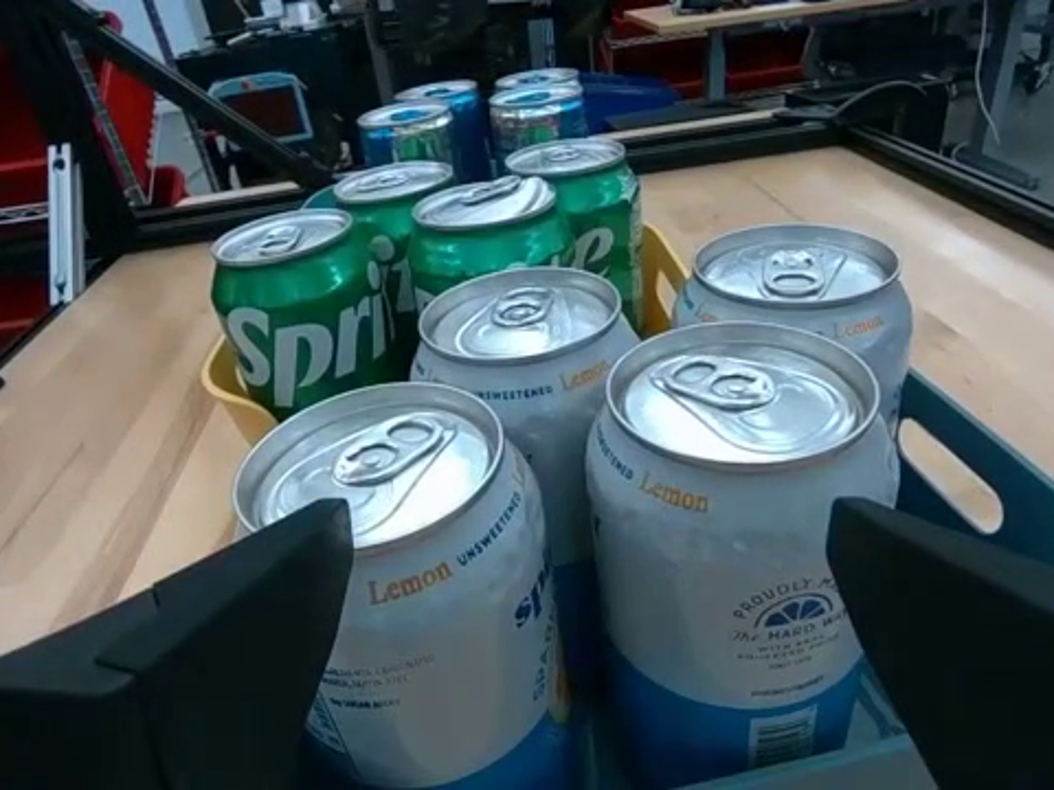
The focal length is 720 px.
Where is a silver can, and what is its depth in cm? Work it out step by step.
Position in the image: (793, 275)
Edges: (705, 248), (908, 347)
Apparent size = √((908 − 705)² + (347 − 248)²) = 226 px
Real size ≈ 6.1 cm
Distance = focal length × real size ÷ apparent size = 720 × 6.1 ÷ 226 = 19.4 cm
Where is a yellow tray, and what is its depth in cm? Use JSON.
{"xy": [662, 264], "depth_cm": 32.8}
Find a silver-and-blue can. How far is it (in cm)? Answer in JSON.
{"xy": [457, 91], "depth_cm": 41.1}
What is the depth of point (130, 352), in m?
0.496
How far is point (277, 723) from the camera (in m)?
0.083
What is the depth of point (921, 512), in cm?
21.4
